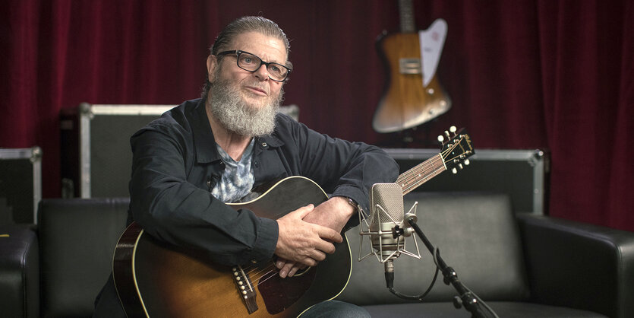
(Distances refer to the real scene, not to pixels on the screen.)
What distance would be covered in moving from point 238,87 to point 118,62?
207cm

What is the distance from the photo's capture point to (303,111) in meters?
4.33

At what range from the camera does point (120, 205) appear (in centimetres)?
228

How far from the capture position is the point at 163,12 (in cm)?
387

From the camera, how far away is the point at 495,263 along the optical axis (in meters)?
2.44

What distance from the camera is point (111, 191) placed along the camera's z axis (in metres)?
2.98

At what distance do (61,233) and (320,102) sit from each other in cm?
248

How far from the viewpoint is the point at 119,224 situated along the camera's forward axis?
88.4 inches

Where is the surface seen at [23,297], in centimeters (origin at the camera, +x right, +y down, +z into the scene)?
(-89, 42, 179)

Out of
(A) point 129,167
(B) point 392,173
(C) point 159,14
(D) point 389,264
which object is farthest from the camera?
(C) point 159,14

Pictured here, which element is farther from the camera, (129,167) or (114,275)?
(129,167)

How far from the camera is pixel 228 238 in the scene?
1.57 m

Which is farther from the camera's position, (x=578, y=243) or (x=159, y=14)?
(x=159, y=14)

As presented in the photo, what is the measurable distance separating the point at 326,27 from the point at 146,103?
55.3 inches

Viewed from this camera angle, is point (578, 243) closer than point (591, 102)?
Yes

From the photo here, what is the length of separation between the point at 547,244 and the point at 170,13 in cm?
274

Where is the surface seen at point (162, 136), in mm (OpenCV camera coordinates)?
(-453, -66, 1739)

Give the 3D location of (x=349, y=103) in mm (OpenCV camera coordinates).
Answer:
(236, -404, 4289)

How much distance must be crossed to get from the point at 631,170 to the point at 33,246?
2.85m

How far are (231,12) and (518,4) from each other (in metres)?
1.88

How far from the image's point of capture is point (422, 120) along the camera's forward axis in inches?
139

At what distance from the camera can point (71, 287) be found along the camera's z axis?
2.15 meters

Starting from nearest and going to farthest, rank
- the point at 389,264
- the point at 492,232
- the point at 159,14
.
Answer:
the point at 389,264, the point at 492,232, the point at 159,14
